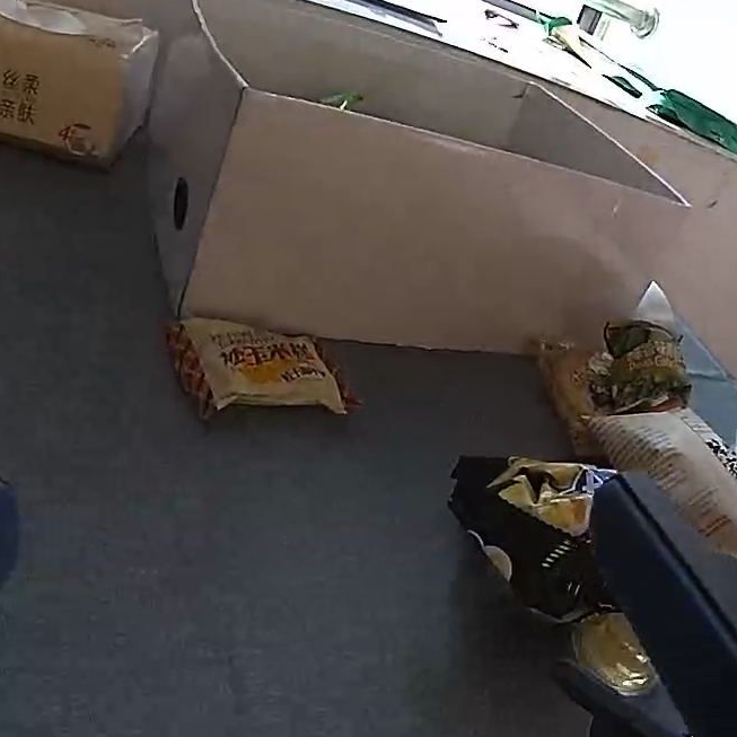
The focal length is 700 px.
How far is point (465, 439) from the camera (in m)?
0.324
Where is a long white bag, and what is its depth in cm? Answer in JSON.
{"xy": [685, 466], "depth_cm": 28.3}
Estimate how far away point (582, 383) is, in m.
0.366
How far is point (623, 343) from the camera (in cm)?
36.7
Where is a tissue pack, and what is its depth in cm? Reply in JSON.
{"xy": [42, 94], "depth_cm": 39.9}
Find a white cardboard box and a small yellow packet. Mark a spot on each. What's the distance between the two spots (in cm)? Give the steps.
White cardboard box: at (392, 229), depth ≈ 32.6 cm
Small yellow packet: at (262, 370), depth ≈ 29.1 cm
Offset in the image plane ≈ 8.5 cm
Depth offset = 32.6 - 29.1 = 3.5 cm
Distance = sqrt(offset in the image plane^2 + depth offset^2) = sqrt(8.5^2 + 3.5^2) = 9.2 cm
